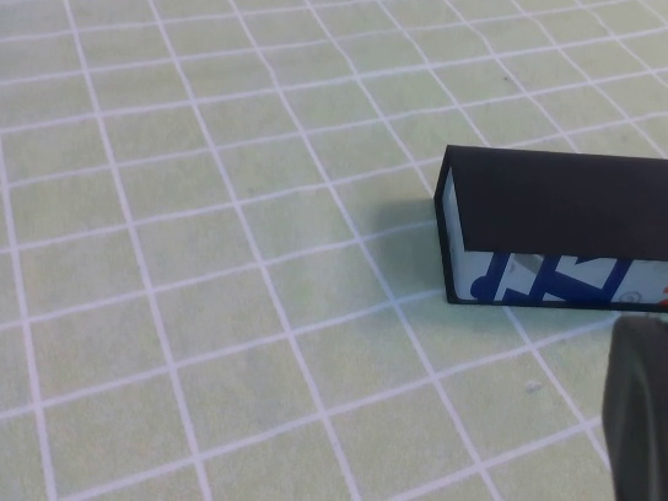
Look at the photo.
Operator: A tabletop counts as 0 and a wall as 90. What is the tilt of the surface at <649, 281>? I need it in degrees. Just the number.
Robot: 88
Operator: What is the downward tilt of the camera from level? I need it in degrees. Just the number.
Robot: 49
